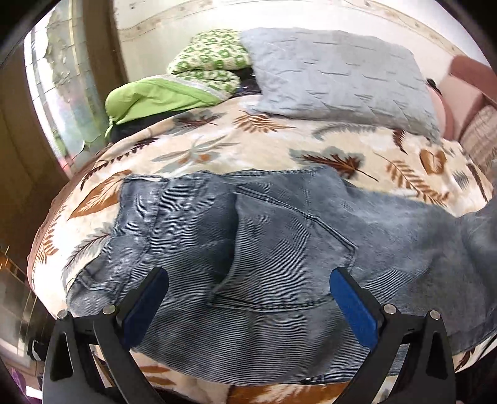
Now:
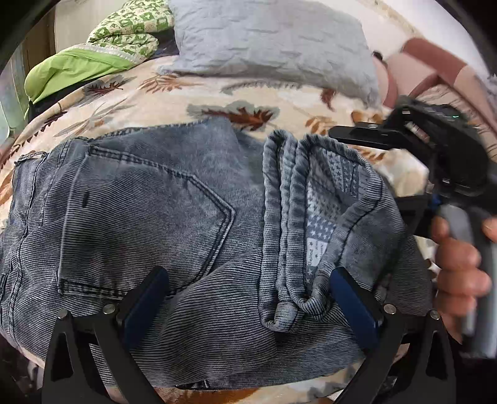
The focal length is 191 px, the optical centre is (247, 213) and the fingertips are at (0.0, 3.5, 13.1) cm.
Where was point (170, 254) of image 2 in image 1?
[307, 277]
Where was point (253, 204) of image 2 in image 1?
[369, 243]
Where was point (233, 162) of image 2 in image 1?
[348, 208]
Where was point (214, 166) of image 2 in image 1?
[336, 211]
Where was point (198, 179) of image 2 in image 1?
[322, 221]
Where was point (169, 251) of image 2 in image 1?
[306, 274]
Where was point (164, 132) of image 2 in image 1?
[288, 178]
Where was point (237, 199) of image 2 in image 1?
[357, 239]
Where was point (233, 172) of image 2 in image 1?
[351, 218]
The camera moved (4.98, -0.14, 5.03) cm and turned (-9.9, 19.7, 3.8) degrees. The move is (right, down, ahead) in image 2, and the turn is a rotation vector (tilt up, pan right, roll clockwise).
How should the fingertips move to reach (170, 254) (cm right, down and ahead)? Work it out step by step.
Same point in image 1: (307, 277)
Lens distortion: too large to triangulate
Depth by eye ~ 11.3 cm
Right of the camera ~ -5.0 cm
Down from the camera ~ 2.6 cm
From the fingertips = (right, down, depth) - fingertips = (-5.0, 2.6, 11.3) - (0.0, 3.5, 13.1) = (-5.0, -0.9, -1.8) cm
Between the fingers? maybe
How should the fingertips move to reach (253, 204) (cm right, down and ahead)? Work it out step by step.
Same point in image 1: (369, 243)
Lens distortion: too large to triangulate
Depth by eye ~ 13.3 cm
Right of the camera = (x - centre x) * depth / focal length = (253 - 247) * 13.3 / 191 = 0.4 cm
Down from the camera = (y - centre y) * depth / focal length = (204 - 213) * 13.3 / 191 = -0.6 cm
From the fingertips = (right, down, depth) - fingertips = (0.4, -0.6, 13.3) - (0.0, 3.5, 13.1) = (0.4, -4.1, 0.2) cm
Between the fingers? no
